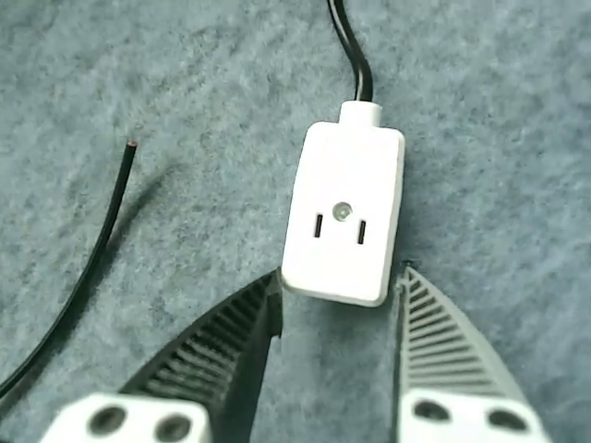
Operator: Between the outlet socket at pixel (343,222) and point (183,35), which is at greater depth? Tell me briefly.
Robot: My answer is point (183,35).
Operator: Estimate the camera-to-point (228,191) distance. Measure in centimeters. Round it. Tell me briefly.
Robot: Roughly 14 centimetres from the viewpoint.
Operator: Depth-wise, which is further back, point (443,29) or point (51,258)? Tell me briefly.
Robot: Point (51,258) is further.
